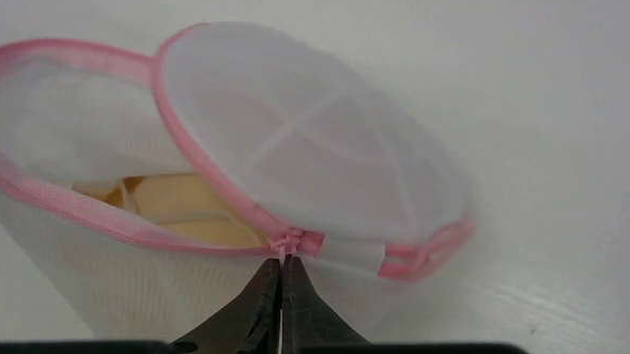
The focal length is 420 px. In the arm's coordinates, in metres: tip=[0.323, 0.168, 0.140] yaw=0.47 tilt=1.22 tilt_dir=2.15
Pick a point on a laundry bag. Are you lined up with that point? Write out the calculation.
Laundry bag: pixel (307, 145)
Spot straight below the gripper: (343, 301)
Offset right in the picture ≈ -0.006 m
Offset up in the picture ≈ 0.076 m
Picture right, in the arm's axes = (cos(yaw), sin(yaw)) = (cos(0.47), sin(0.47)) = (0.892, 0.453)
Picture up, in the arm's axes = (-sin(yaw), cos(yaw)) = (-0.453, 0.892)
Move = offset right × picture right + offset up × picture up = -0.006 × (0.892, 0.453) + 0.076 × (-0.453, 0.892) = (-0.040, 0.065) m
Target = tip + move = (0.323, 0.168) + (-0.040, 0.065) = (0.283, 0.233) m
Distance to move = √((-0.040)² + 0.065²) = 0.076 m
Lined up (within 0.02 m)? 0.076 ≥ 0.02, so no
